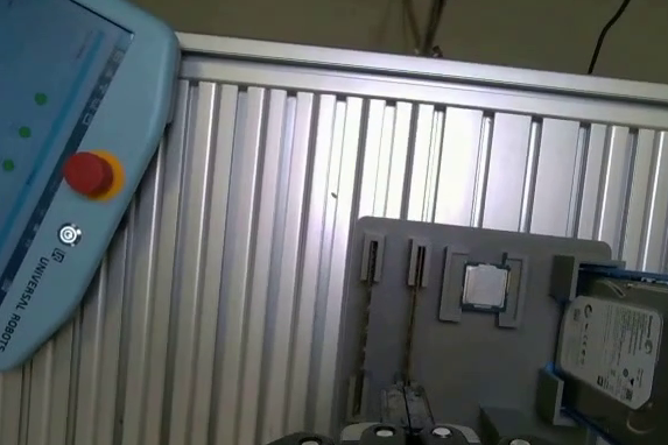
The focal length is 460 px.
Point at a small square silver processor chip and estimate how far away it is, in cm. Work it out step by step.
Position in the image: (486, 280)
Edges: (482, 310), (488, 264)
Apparent size = sqrt((488 - 482)**2 + (310 - 264)**2) = 46 px
True size ~ 3.5 cm
Distance = focal length * true size / apparent size = 460 * 3.5 / 46 = 35.0 cm
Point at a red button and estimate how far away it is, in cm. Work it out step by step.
Position in the image: (86, 174)
Edges: (79, 192), (97, 157)
Apparent size = sqrt((97 - 79)**2 + (192 - 157)**2) = 39 px
True size ~ 2.8 cm
Distance = focal length * true size / apparent size = 460 * 2.8 / 39 = 33.0 cm
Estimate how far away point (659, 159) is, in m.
0.370
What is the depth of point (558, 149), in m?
0.369
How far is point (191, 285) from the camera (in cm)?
37.6
